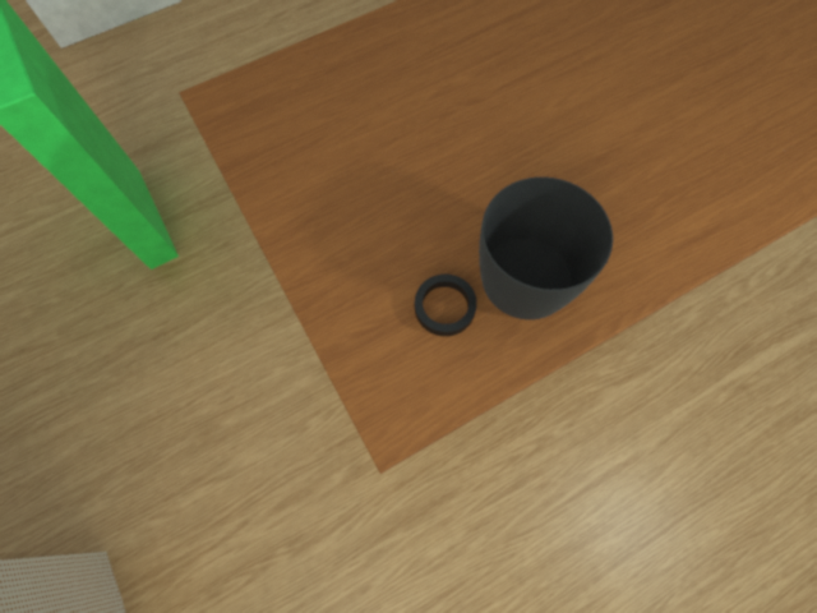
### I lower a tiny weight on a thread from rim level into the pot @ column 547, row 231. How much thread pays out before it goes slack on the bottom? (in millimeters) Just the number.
156

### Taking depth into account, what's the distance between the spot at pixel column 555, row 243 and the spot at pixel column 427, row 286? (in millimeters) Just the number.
239

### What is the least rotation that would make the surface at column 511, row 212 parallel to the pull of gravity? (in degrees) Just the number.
6

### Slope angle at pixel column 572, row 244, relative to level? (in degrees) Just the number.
81

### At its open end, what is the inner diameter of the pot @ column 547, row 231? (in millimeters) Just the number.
184

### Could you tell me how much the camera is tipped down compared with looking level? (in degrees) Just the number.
68

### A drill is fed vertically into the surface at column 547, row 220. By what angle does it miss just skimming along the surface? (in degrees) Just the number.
8

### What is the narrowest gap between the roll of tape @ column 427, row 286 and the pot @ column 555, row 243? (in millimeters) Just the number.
18

